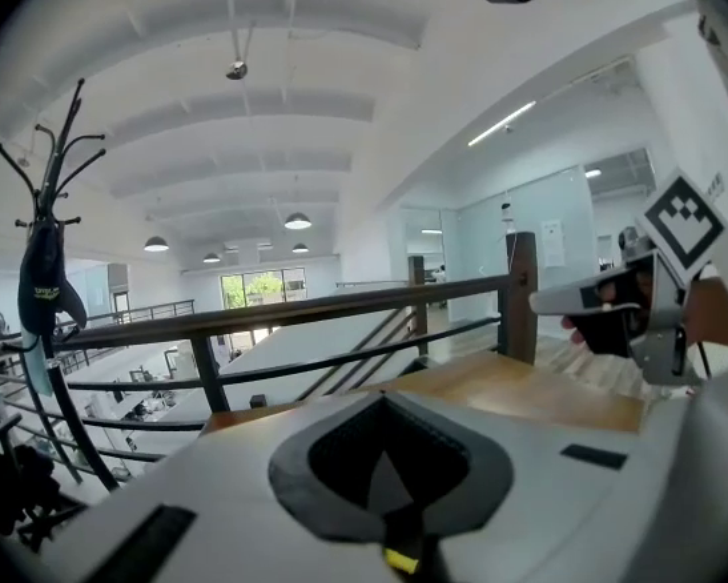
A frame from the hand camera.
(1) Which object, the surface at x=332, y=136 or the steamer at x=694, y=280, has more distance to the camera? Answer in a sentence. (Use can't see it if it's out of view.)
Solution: can't see it
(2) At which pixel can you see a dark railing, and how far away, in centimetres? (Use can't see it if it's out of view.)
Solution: x=289, y=309, 61cm
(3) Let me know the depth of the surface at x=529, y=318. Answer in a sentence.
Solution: The z-distance from the camera to the surface at x=529, y=318 is 106cm.
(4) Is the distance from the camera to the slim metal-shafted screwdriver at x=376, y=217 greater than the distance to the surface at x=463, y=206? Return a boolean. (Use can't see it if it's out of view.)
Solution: can't see it
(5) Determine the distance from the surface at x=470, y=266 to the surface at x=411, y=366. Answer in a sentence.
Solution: The surface at x=470, y=266 and the surface at x=411, y=366 are 266cm apart.
